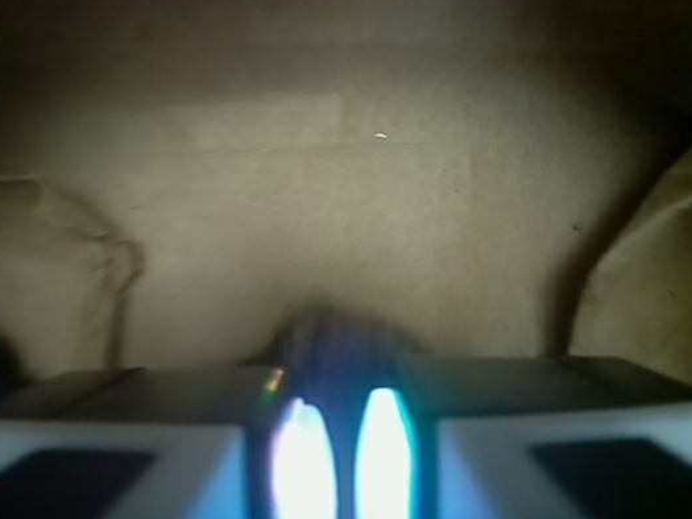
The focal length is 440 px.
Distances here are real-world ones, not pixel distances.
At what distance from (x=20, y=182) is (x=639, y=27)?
0.138 m

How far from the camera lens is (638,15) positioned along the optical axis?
0.300ft

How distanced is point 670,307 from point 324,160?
0.093m

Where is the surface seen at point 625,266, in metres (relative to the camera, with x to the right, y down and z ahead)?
(0.066, 0.002, 0.102)

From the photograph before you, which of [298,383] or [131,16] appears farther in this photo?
[298,383]

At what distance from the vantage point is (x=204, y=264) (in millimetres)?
92

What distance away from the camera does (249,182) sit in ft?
0.304

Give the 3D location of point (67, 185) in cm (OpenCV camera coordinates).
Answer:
(-5.7, -1.5, 8.5)

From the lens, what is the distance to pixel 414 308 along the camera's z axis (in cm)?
10.1

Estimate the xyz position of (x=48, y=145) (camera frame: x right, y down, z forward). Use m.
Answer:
(-0.061, -0.023, 0.082)

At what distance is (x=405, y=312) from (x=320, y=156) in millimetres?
40

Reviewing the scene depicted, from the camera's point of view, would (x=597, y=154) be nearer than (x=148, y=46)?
No

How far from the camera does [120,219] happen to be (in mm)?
88

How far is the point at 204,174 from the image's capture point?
91 millimetres

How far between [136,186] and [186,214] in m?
0.012

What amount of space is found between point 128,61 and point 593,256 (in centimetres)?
11.4

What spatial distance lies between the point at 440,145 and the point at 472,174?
0.033 ft

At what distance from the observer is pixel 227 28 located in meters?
0.081

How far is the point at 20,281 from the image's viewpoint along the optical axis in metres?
0.083

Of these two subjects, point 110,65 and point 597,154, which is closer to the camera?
point 110,65

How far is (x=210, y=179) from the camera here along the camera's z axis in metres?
0.091
